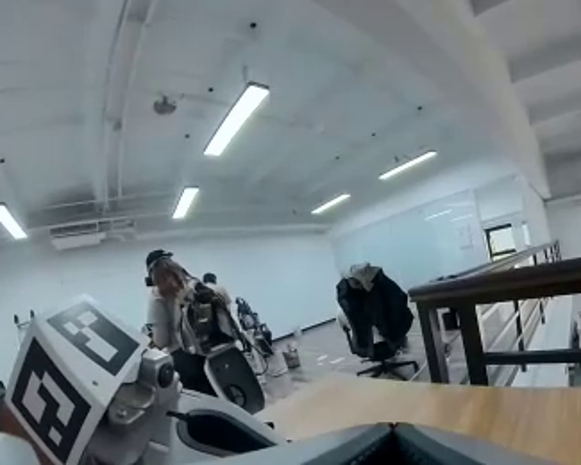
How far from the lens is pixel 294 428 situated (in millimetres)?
571

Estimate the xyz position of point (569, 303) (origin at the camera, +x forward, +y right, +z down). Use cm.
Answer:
(240.8, 395.9, 84.4)

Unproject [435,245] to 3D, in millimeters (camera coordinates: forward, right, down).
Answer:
(4863, 2822, 176)

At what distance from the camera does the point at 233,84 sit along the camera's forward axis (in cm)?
339.3

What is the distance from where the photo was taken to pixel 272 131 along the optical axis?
4.483 metres

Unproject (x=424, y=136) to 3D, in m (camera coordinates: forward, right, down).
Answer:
(4.849, 2.439, -1.990)

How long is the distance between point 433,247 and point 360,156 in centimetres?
246.1

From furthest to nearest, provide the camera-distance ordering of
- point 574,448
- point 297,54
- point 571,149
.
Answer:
point 571,149 → point 297,54 → point 574,448

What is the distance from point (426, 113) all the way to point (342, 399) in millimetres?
4837

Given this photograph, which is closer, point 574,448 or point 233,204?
point 574,448

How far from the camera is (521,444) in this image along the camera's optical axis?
0.220 metres

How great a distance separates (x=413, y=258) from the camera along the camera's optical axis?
5.164m

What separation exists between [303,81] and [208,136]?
1.665 m

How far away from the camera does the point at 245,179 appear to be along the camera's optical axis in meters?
5.965

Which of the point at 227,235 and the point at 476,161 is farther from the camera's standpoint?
the point at 227,235

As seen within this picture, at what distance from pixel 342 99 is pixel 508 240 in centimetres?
392.6

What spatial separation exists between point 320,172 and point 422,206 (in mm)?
2408

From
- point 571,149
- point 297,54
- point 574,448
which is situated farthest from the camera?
point 571,149

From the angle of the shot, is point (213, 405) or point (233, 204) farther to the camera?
point (233, 204)

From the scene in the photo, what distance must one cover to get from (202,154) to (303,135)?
1661 mm

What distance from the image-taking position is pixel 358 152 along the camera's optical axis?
18.260 ft

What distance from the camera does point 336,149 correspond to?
17.337 ft

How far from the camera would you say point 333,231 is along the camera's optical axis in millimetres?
6730
